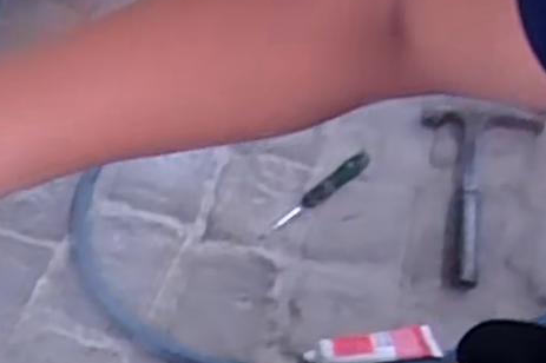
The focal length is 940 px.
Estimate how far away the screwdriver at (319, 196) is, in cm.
115.0
